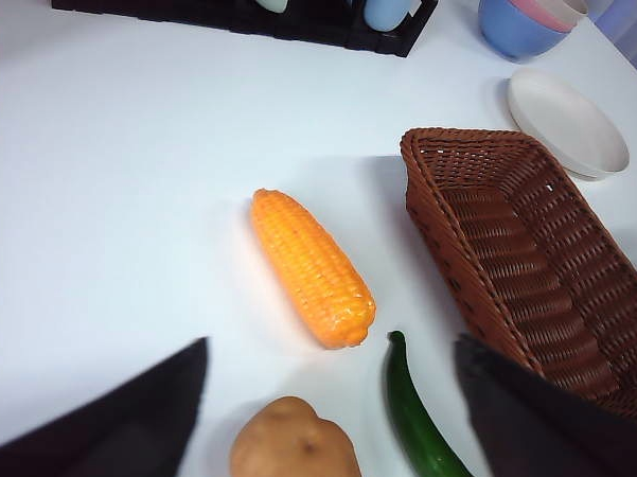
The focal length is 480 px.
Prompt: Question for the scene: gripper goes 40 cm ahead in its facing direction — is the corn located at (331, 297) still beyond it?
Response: no

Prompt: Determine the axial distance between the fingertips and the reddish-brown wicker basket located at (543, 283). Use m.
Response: 0.298 m

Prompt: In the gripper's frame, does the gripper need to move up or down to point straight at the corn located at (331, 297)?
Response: down

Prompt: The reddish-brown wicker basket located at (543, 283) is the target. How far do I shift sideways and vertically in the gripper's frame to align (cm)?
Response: 19.5 cm to the right and 11.1 cm down

